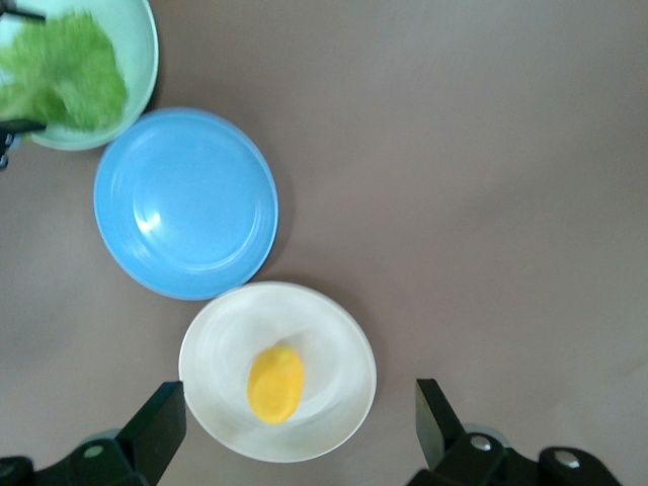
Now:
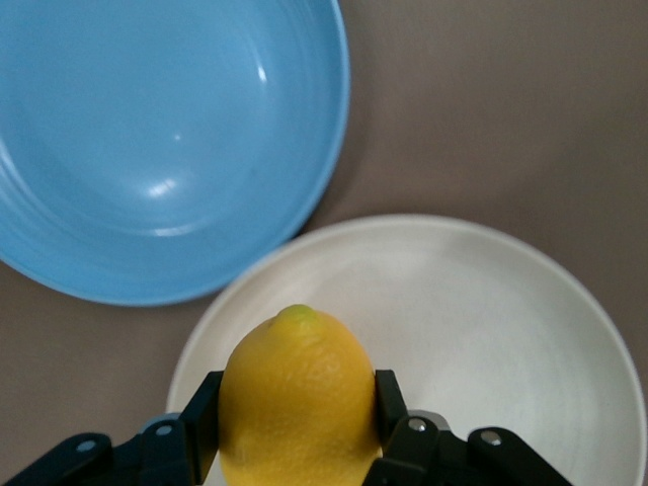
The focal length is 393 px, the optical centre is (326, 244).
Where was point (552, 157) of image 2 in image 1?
[364, 266]
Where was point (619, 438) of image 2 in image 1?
[364, 387]
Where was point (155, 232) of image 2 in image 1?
[186, 266]
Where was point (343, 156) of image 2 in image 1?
[273, 249]
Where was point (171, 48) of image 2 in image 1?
[205, 191]
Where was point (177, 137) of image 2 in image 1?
[202, 228]
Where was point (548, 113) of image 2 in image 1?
[364, 248]
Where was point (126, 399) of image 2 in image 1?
[161, 333]
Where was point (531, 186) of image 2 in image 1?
[353, 277]
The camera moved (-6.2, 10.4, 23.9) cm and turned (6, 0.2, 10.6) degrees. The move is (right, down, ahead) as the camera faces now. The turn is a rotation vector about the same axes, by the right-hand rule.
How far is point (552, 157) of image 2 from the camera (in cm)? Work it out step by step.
Same point in image 1: (364, 266)
Lens distortion: small
Without the rotation = (364, 266) rotated by (-6, -0.2, -10.6) degrees = (370, 300)
Parallax in x = 370 - 552 = -182 px
Pixels from centre = 370 - 326 = 44 px
Depth = (focal length * move right - pixels from centre * move ahead) / parallax = (393 * (-6.2) - 44 * 23.9) / (-182) = (-2436.6 - 1051.6) / (-182) = -3488.2 / (-182) = 19.2 cm
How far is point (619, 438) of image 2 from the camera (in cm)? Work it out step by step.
Same point in image 1: (364, 387)
Lens distortion: small
Without the rotation = (364, 387) rotated by (-6, -0.2, -10.6) degrees = (395, 425)
Parallax in x = 395 - 619 = -224 px
Pixels from centre = 395 - 326 = 69 px
Depth = (focal length * move right - pixels from centre * move ahead) / parallax = (393 * (-6.2) - 69 * 23.9) / (-224) = (-2436.6 - 1649.1) / (-224) = -4085.7 / (-224) = 18.2 cm
